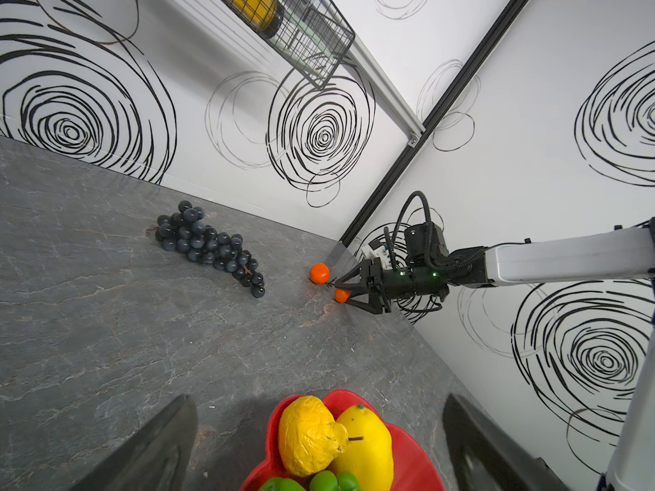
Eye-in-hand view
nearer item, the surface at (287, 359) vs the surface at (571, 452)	The surface at (287, 359).
